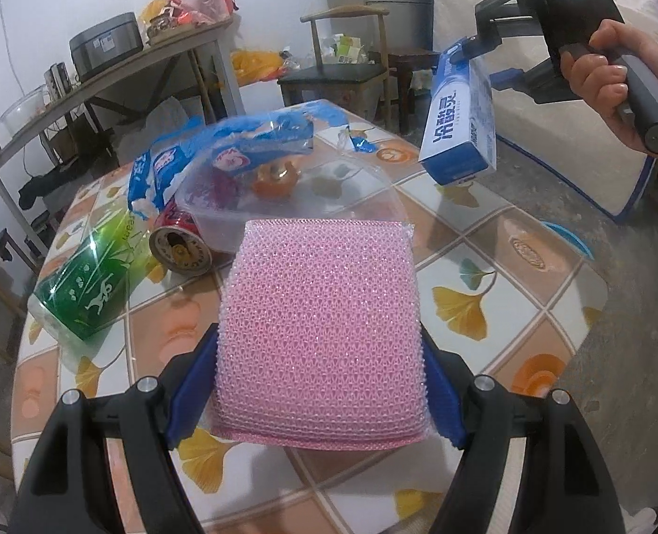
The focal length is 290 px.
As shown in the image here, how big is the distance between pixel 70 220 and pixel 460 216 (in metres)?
0.614

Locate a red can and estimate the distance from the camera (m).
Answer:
(179,246), 0.214 m

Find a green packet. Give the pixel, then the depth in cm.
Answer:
[79,292], 18.2 cm

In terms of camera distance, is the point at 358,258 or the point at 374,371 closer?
the point at 374,371

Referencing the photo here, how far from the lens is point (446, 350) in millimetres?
173

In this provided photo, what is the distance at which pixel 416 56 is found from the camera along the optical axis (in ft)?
3.611

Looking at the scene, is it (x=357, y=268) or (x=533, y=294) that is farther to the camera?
(x=533, y=294)

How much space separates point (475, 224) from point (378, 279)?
18.2cm

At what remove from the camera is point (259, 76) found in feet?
5.090

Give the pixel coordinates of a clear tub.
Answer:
(287, 203)

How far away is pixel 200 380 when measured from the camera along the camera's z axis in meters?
0.082

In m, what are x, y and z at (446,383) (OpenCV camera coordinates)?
(0.036, 0.036, 0.078)

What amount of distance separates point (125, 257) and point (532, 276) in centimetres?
36.7

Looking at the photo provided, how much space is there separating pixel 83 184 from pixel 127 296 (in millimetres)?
1114

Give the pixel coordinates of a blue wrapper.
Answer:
(230, 142)

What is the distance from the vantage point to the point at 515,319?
0.177m

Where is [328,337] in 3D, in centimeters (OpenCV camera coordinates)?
(0.0, 2.5, 10.0)

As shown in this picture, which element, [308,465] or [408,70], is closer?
[308,465]

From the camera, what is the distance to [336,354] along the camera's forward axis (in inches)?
3.79

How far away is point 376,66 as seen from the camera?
107.7cm

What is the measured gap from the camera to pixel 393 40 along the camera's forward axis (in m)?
1.416
